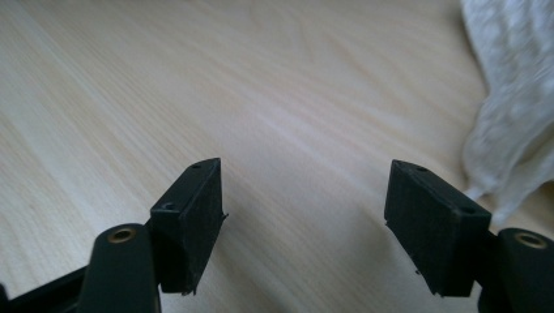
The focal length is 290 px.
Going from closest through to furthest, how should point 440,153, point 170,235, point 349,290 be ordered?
point 170,235 → point 349,290 → point 440,153

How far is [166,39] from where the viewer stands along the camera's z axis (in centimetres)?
16.0

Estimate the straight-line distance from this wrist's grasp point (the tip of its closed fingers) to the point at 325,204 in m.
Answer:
0.016

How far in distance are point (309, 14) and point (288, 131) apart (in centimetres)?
9.0

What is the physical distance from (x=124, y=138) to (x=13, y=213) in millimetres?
47

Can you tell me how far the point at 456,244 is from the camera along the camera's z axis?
62 millimetres

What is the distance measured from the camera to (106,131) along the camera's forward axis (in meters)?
0.127

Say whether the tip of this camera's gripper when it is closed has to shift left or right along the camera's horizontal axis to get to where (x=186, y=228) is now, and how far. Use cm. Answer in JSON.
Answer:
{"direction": "left", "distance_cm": 2.9}

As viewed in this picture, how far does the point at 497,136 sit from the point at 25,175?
18.2cm

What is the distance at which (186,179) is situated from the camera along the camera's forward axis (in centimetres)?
7.7

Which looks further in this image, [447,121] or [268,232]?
[447,121]

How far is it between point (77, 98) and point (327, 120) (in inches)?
4.75

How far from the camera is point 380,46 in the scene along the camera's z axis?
162 millimetres

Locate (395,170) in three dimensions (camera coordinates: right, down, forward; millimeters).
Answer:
(36, 4, 86)

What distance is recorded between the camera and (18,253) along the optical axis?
10.0 cm

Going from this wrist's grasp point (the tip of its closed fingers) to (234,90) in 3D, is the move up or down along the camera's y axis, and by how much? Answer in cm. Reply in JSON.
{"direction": "up", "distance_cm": 3.9}

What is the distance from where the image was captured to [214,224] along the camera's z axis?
0.085 meters

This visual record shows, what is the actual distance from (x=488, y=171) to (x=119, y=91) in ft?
0.539

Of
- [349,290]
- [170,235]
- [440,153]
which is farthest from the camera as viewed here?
[440,153]

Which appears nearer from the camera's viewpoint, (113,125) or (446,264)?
(446,264)

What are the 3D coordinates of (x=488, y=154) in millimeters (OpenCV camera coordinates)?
(77, -1, 103)

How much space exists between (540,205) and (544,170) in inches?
1.17

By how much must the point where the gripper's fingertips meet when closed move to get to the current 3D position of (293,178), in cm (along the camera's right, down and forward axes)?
(-0.2, 0.2, 0.5)

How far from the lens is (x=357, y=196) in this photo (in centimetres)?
11.4

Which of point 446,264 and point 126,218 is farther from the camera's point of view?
point 126,218

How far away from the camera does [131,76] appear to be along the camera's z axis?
0.145 m

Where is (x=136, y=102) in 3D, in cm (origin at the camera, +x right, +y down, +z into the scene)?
(-6.7, -2.6, 13.6)
